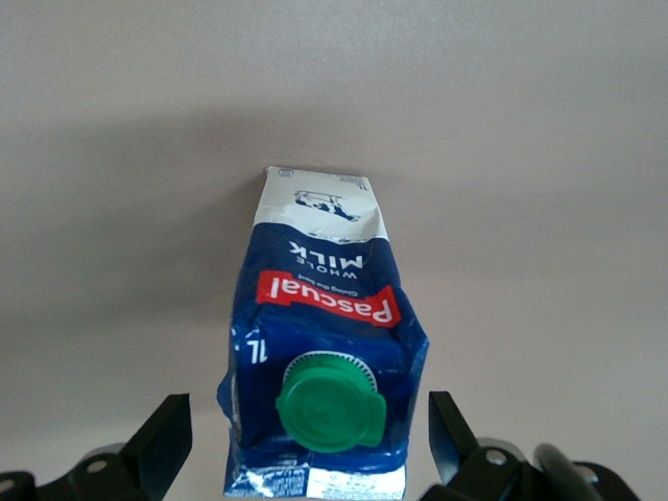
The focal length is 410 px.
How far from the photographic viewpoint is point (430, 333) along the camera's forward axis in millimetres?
375

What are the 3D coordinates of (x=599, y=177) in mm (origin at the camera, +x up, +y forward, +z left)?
(61, 329, -216)

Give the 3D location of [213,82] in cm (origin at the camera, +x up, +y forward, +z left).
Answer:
(11.5, 27.2, 8.3)

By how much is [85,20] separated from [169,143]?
8.6 centimetres

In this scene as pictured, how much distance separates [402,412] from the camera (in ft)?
0.459

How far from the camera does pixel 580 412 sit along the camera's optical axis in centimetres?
44.1

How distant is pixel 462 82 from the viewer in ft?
0.945

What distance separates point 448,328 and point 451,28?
24.6 centimetres

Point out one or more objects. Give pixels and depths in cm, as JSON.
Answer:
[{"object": "milk carton", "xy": [319, 354], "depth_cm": 13.4}]

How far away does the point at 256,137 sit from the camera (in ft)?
0.949

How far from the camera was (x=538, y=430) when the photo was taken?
44.5 centimetres

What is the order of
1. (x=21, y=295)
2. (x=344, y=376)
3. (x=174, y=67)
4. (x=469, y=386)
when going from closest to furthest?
(x=344, y=376), (x=174, y=67), (x=21, y=295), (x=469, y=386)

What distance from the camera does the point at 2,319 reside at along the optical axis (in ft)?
1.068

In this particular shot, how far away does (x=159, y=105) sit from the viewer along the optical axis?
0.899ft

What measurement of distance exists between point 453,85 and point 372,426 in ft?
0.810

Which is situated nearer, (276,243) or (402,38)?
(276,243)

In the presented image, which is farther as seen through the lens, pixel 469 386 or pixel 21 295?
pixel 469 386

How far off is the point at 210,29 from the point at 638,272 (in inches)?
16.27
